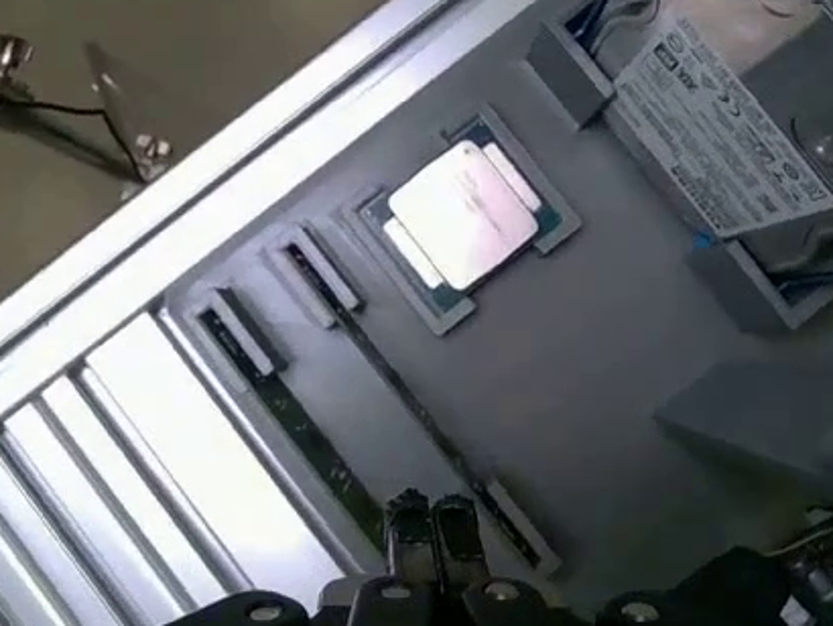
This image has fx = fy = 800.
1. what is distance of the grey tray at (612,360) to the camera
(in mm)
Close to 285mm.
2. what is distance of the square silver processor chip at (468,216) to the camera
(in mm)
Close to 276mm.
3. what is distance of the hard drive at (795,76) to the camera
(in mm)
Close to 172mm.
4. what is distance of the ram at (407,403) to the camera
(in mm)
Close to 287mm.
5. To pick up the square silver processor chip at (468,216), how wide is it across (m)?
About 0.05m.
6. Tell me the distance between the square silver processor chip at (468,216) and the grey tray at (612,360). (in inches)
I'd say 3in.
